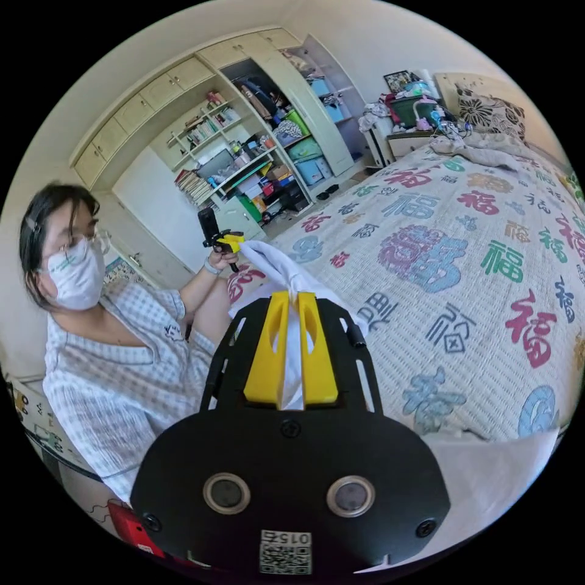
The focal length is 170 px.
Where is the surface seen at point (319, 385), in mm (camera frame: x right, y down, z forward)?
(10, 36, 62)

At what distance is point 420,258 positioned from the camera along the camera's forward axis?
26.7 centimetres

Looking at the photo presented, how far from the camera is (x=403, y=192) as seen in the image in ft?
1.36

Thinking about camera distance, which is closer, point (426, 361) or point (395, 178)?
point (426, 361)

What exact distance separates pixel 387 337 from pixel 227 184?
2.17 m

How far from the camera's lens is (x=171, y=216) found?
191.9 centimetres

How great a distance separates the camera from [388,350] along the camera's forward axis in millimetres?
216

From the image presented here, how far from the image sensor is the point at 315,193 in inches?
76.81

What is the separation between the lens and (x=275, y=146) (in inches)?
58.59

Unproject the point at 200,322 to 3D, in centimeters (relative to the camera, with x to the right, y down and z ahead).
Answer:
(-34.6, 10.2, 58.0)

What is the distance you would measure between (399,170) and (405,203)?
0.36 meters

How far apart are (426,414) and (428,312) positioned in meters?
0.14

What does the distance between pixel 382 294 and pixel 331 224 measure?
335mm

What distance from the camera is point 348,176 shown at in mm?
1916

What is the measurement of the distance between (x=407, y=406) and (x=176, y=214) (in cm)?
283.3

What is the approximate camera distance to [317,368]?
6.8 cm

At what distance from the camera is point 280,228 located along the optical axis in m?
2.00

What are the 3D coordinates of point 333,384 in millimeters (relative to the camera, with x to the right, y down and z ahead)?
(16, 36, 62)

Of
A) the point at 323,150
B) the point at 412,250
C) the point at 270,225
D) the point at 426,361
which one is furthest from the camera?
the point at 270,225

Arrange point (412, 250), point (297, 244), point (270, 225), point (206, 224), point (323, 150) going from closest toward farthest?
1. point (412, 250)
2. point (206, 224)
3. point (297, 244)
4. point (323, 150)
5. point (270, 225)

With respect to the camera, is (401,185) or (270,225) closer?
(401,185)

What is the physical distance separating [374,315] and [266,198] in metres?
2.34

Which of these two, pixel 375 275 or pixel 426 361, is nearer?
pixel 426 361
